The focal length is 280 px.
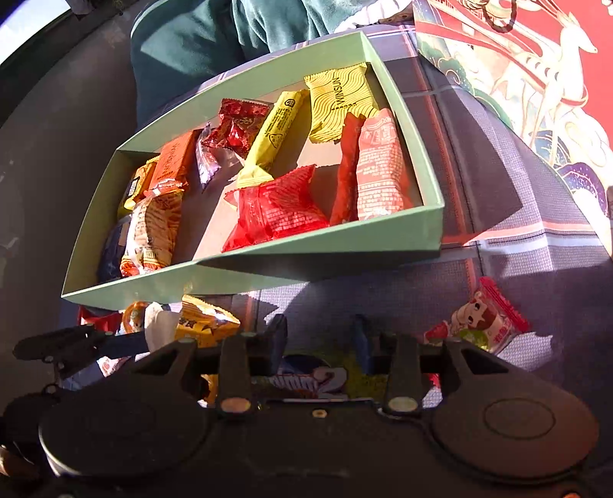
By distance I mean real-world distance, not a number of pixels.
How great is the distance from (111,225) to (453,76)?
1.490 feet

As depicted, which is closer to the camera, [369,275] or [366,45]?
[369,275]

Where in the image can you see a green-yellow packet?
(317, 377)

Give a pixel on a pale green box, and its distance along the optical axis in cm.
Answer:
[306,264], 16.7 cm

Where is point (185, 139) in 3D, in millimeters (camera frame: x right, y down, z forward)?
(-166, -139, 308)

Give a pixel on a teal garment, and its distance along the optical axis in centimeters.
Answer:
(210,38), 44.3 centimeters

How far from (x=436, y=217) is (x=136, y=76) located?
71.9 cm

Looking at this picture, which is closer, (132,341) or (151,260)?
(132,341)

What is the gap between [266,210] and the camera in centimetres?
18.7

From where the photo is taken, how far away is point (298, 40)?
1.426 ft

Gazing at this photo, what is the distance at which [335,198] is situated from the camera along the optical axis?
0.649ft

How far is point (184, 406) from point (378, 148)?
19.5 cm

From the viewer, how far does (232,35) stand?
46.1 cm

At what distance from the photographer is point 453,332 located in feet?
0.447

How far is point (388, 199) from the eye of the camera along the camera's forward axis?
7.06 inches

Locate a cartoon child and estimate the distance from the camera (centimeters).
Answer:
(478, 318), 13.3 centimeters

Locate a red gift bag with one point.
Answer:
[536,57]

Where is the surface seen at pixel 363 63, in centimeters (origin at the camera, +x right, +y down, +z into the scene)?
(5.0, -20.7, 26.2)

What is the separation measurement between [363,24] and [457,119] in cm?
26.9

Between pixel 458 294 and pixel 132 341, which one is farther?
pixel 132 341

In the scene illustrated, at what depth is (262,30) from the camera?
17.64 inches

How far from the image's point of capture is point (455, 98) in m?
0.218
